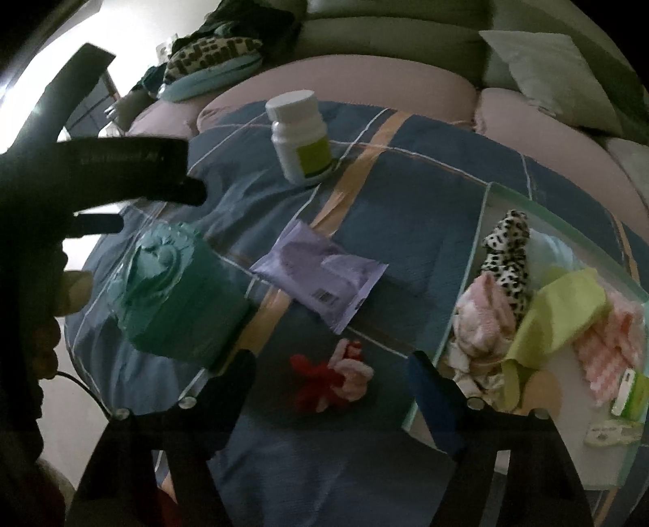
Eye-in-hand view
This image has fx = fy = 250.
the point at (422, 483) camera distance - 11.8 centimeters
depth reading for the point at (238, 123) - 35.2 centimeters
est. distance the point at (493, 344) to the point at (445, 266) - 8.6 centimeters
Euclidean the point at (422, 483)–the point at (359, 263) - 16.8 centimeters
